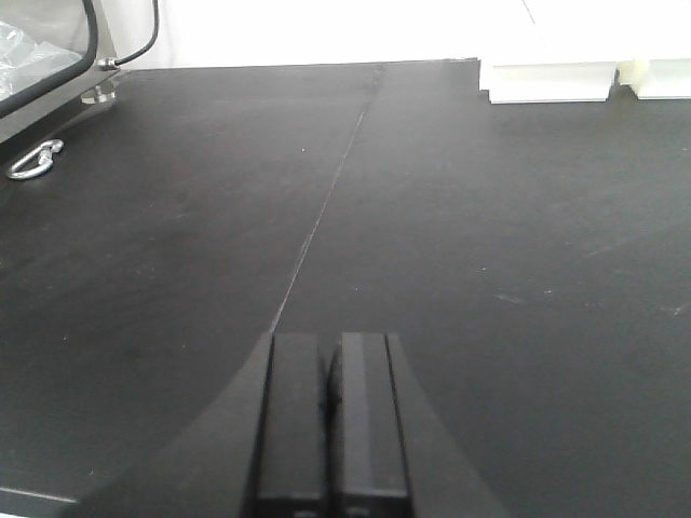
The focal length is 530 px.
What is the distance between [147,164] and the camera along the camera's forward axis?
0.592 meters

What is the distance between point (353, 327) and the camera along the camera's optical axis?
1.086 ft

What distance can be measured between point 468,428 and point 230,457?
214 mm

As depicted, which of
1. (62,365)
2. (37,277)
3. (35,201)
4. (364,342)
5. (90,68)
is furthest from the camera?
(90,68)

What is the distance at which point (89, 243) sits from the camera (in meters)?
0.454

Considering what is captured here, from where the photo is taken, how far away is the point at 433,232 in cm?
41.5

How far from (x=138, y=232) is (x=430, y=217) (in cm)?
24.9

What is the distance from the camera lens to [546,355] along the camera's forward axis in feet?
0.973

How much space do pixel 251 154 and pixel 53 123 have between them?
321mm

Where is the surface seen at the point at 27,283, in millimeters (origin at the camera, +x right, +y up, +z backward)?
(-234, -37, -411)

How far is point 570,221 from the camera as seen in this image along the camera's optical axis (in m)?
0.408

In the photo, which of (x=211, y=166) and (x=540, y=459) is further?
(x=211, y=166)

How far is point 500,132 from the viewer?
1.861ft

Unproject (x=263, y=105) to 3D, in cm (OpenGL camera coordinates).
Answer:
(-9.5, 17.8, -73.2)

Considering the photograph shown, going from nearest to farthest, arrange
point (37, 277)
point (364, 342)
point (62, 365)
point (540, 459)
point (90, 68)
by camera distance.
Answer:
point (364, 342) → point (540, 459) → point (62, 365) → point (37, 277) → point (90, 68)

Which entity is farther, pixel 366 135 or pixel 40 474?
pixel 366 135

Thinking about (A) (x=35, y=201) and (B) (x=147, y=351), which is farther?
(A) (x=35, y=201)

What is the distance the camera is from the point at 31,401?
305 mm

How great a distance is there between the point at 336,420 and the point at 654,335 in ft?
0.924

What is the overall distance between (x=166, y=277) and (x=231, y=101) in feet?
1.378

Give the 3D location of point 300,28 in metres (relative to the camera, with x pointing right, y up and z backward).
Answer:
(-0.050, 0.322, -0.836)

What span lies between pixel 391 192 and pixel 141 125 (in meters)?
0.393

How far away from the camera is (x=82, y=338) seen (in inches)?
13.72
